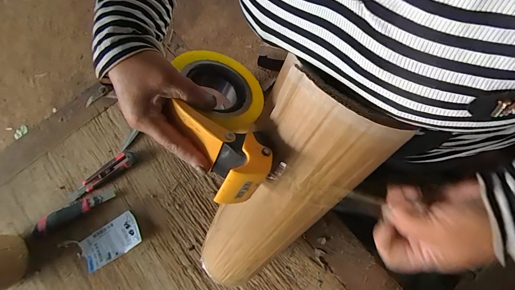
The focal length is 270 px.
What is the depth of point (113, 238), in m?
0.572
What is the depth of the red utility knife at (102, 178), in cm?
62.2
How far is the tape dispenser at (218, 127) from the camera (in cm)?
29.6
